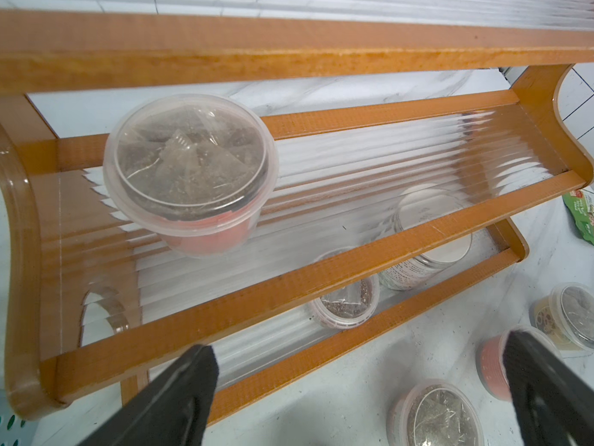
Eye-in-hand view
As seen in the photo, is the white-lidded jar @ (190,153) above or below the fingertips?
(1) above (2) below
1
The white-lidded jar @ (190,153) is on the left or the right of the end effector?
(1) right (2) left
2
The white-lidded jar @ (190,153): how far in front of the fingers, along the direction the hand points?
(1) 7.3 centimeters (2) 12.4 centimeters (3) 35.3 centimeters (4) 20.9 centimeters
1
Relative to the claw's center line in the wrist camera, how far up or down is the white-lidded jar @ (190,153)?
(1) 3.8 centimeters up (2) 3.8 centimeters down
1
